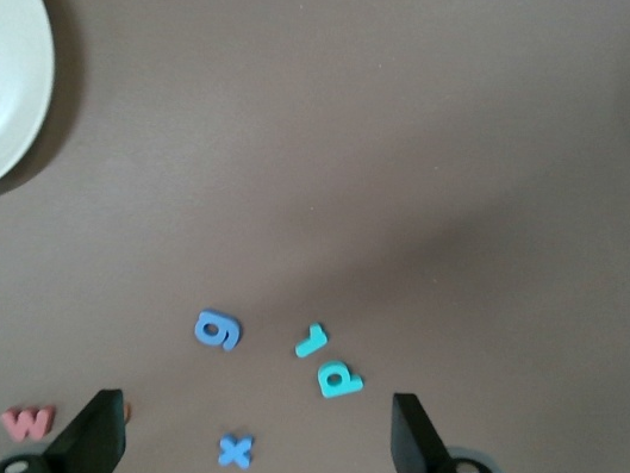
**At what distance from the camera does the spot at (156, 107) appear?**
Estimated at 0.318m.

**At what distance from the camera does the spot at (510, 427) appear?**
Estimated at 0.372m.

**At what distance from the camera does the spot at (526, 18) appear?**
Estimated at 0.325m.

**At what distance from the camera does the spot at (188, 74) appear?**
Estimated at 0.316m.

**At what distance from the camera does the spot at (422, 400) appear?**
Estimated at 0.364m.

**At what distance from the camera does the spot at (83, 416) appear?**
Estimated at 0.127m.

